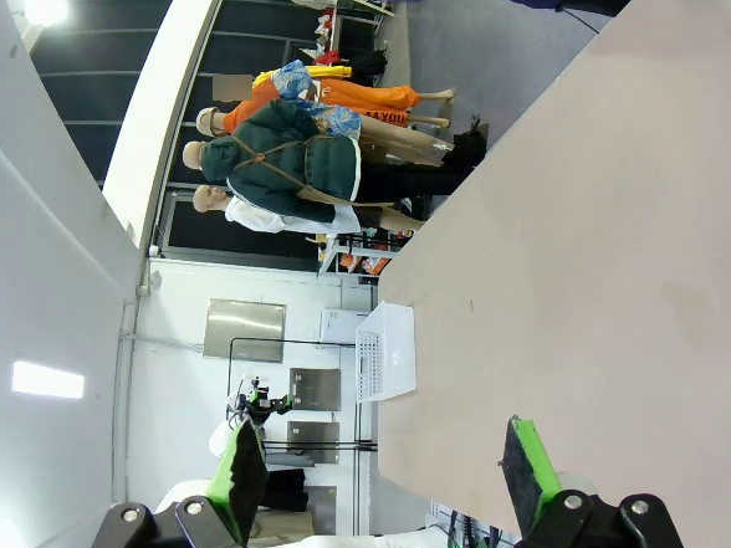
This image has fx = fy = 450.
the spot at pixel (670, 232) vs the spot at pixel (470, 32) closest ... The spot at pixel (670, 232)
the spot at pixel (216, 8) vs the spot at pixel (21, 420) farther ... The spot at pixel (216, 8)
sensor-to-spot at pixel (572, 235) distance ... 1.6 ft
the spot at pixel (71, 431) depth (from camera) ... 8.6 ft
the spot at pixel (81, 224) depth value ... 9.1 ft
